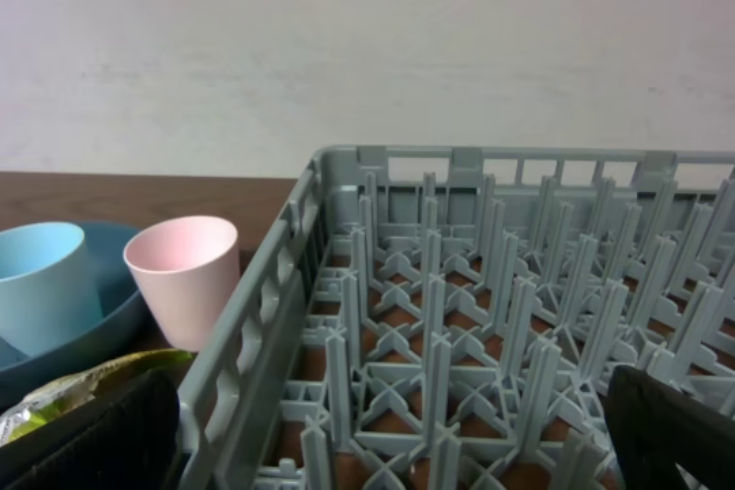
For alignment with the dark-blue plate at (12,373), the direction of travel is left.
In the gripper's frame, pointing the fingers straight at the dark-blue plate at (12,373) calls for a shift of 220 millimeters to the left and 107 millimeters down.
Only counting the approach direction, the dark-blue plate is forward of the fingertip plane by 130 millimeters.
